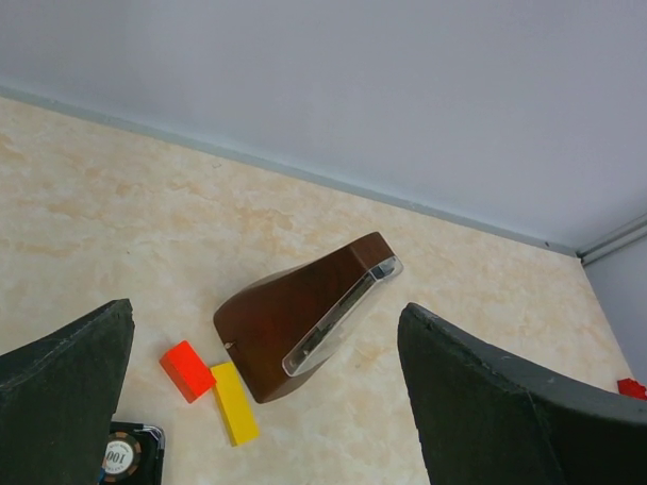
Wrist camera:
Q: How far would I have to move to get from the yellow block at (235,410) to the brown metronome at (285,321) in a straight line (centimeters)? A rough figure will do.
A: It comes to 10 centimeters.
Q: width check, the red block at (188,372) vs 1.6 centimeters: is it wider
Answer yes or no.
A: yes
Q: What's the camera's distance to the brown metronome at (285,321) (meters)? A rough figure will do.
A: That's 0.40 meters.
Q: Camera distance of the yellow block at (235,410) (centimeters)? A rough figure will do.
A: The depth is 43 centimeters.
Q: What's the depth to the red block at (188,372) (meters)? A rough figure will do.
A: It's 0.42 meters away.
